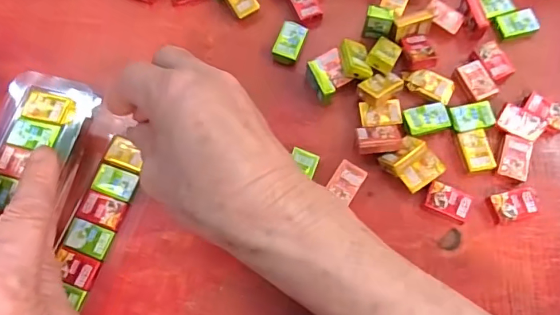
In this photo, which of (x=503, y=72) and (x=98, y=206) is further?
(x=503, y=72)

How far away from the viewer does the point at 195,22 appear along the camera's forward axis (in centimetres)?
31.1

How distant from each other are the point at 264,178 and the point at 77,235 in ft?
0.410

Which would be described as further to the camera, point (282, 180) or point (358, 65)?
point (358, 65)

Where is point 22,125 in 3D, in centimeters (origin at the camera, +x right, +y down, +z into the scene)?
(-14.0, -1.7, 24.5)

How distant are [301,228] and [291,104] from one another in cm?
11.8

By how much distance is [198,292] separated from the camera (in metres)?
0.251

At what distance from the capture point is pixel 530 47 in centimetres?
30.2

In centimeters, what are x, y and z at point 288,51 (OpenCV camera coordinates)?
(0.5, -6.8, 29.2)

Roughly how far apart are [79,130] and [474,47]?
247 mm

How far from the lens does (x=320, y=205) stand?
0.202 m

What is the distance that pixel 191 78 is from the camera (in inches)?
7.96

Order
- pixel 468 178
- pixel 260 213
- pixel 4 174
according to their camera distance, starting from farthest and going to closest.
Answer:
pixel 468 178 > pixel 4 174 > pixel 260 213

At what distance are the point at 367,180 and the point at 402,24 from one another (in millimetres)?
103

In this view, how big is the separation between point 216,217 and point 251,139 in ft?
0.127

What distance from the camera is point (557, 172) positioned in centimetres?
26.8

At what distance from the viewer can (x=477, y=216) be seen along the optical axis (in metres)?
0.262

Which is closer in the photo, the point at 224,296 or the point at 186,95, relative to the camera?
the point at 186,95

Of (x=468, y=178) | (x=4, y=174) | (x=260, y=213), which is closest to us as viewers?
(x=260, y=213)

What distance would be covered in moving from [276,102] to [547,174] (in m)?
0.168

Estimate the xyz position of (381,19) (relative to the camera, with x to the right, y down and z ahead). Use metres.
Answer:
(0.063, -0.086, 0.282)

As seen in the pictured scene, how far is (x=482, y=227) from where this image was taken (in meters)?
0.260

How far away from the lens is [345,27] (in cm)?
31.3
